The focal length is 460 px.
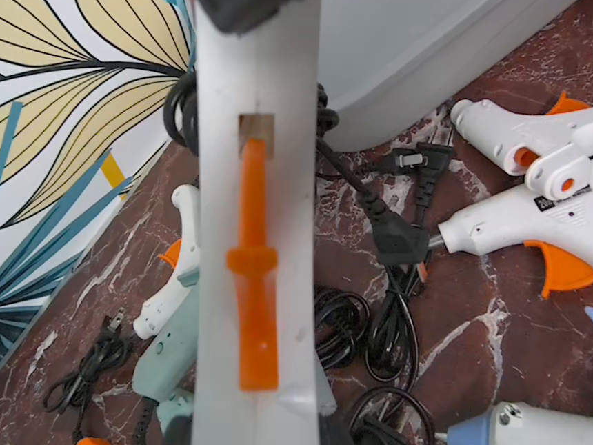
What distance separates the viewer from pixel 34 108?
440 millimetres

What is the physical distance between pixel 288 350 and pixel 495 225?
25.9 cm

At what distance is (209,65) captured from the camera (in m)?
0.07

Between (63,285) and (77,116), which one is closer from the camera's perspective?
(77,116)

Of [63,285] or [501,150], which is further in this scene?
[63,285]

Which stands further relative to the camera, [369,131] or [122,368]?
[122,368]

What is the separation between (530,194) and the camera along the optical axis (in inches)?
11.84

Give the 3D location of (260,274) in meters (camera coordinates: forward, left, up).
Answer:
(0.074, 0.006, -0.007)

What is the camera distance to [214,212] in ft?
0.25

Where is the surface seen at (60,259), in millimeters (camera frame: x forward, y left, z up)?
(530, 280, -40)

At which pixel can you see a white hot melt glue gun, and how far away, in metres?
[258, 226], 0.075 metres

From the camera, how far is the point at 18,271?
501mm

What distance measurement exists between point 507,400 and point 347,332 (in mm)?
96

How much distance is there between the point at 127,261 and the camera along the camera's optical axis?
474 mm

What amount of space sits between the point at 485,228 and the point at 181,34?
0.39m

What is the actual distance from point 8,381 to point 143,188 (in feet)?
0.78

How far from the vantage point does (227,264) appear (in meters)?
0.07

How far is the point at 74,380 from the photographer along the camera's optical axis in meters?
0.41
